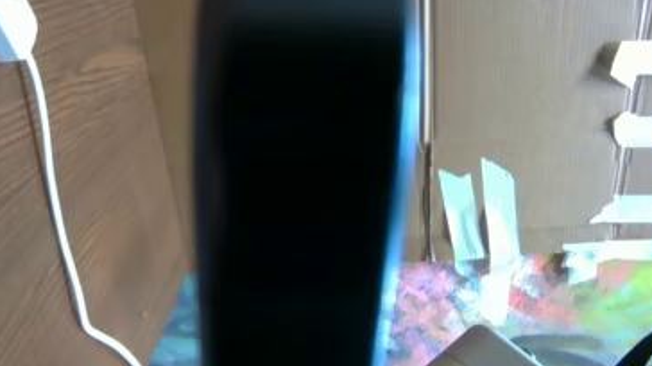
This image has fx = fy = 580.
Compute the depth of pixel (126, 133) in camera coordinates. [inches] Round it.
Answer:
Approximately 32 inches.
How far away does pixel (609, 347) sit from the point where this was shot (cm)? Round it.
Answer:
Approximately 117 centimetres.
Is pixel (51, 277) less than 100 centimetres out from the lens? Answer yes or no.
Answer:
yes
